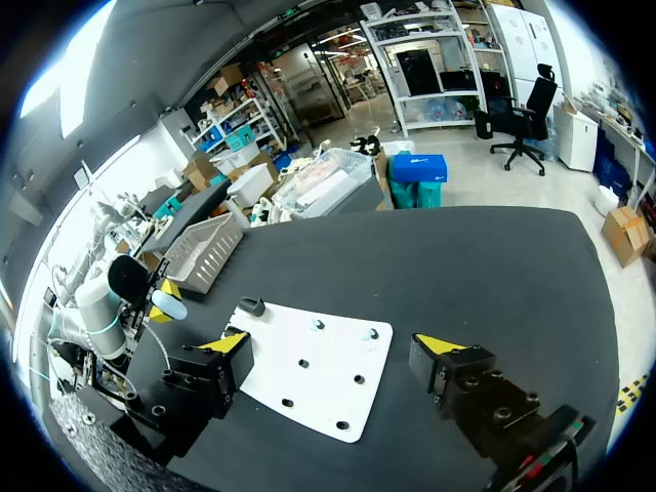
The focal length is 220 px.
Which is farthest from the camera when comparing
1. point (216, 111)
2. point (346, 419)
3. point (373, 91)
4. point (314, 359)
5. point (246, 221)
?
point (373, 91)

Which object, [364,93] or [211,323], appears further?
[364,93]

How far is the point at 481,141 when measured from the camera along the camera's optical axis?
1.838 metres

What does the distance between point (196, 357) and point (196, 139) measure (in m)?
5.460

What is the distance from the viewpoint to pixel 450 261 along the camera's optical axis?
29.0 centimetres

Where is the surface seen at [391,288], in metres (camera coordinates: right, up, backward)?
(0.085, -0.045, -0.305)

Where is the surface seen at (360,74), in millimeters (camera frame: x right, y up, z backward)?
(747, 4920, -4222)

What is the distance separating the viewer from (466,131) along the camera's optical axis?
83.02 inches

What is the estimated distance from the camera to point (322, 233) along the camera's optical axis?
45.8cm

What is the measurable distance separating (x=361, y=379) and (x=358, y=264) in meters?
0.191

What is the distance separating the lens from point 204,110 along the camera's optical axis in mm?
2841

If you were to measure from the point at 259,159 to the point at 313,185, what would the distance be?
220.1cm

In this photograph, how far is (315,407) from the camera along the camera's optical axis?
21.8 cm

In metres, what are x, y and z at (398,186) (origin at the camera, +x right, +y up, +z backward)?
(0.421, 0.458, -1.287)

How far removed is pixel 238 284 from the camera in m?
0.462

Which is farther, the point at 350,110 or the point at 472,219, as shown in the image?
the point at 350,110

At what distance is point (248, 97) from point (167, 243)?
2.913m

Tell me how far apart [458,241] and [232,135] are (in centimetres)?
289.6

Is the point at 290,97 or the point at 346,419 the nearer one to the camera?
the point at 346,419

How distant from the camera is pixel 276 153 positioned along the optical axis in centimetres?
329.9

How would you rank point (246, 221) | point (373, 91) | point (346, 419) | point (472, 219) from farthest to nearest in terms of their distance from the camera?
point (373, 91) > point (246, 221) > point (472, 219) > point (346, 419)

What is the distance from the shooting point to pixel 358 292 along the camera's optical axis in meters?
0.323

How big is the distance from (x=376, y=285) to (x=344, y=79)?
20.871 feet
